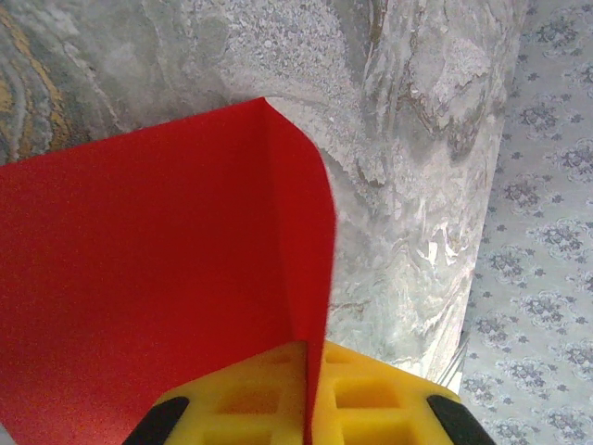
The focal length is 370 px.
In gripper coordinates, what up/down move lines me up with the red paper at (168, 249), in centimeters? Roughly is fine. Up 2 centimeters.
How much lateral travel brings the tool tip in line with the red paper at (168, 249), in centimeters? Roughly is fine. Left 4 centimeters.
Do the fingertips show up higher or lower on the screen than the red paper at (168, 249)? Lower.
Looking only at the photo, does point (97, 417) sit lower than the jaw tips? Yes.
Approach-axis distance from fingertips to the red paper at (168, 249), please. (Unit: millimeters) 21 millimeters.
